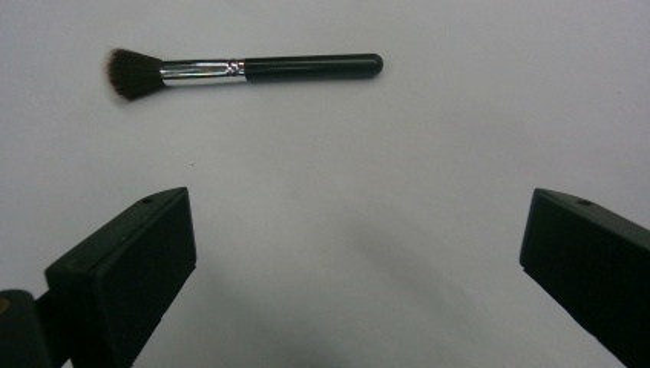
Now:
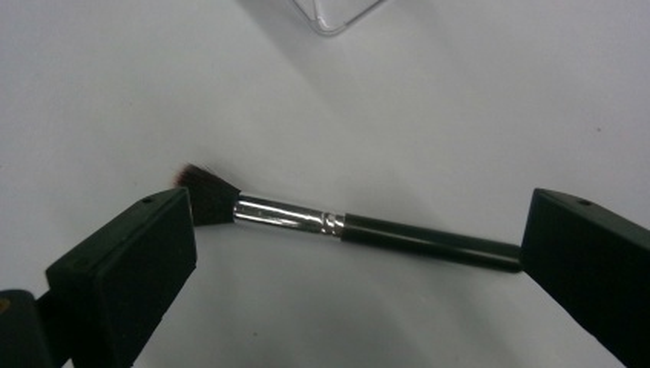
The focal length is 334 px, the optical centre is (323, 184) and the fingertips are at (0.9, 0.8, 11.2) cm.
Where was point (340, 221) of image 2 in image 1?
[241, 61]
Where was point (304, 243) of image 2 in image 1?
[219, 87]
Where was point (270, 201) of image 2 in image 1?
[187, 60]
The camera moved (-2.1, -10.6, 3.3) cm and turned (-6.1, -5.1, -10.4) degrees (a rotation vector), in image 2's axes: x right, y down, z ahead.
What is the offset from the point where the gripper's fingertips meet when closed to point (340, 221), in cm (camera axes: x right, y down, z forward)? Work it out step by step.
Same point in image 1: (241, 61)
Lens distortion: small
Corrected for the turn = (241, 61) rotated by (6.1, 5.1, 10.4) degrees = (296, 10)
Shift in y = 10 − 221 = -211 px
Pixels from centre = 10 − 184 = -174 px
Depth = (focal length × move down − pixels from centre × move ahead) / shift = (334 × (-10.6) − (-174) × 3.3) / (-211) = (-3540.4 − (-574.2)) / (-211) = -2966.2 / (-211) = 14.1 cm
Right of the camera = (x − centre x) × depth / focal length = (340 − 323) × 14.1 / 334 = 0.7 cm
Down from the camera = (y − centre y) × depth / focal length = (221 − 184) × 14.1 / 334 = 1.6 cm
Offset = (right, down, depth) − fingertips = (0.7, 1.6, 14.1) − (0.9, 0.8, 11.2) = (-0.2, 0.8, 2.9) cm
Would closing now pinch that exact spot? no
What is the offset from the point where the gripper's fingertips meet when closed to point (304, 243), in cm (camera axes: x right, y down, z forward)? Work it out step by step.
Same point in image 1: (219, 87)
Lens distortion: small
Corrected for the turn = (219, 87) rotated by (6.1, 5.1, 10.4) degrees = (270, 35)
Shift in y = 35 − 243 = -208 px
Pixels from centre = 35 − 184 = -149 px
Depth = (focal length × move down − pixels from centre × move ahead) / shift = (334 × (-10.6) − (-149) × 3.3) / (-208) = (-3540.4 − (-491.7)) / (-208) = -3048.7 / (-208) = 14.7 cm
Right of the camera = (x − centre x) × depth / focal length = (304 − 323) × 14.7 / 334 = -0.8 cm
Down from the camera = (y − centre y) × depth / focal length = (243 − 184) × 14.7 / 334 = 2.6 cm
Offset = (right, down, depth) − fingertips = (-0.8, 2.6, 14.7) − (0.9, 0.8, 11.2) = (-1.7, 1.8, 3.5) cm
Would closing now pinch that exact spot? no
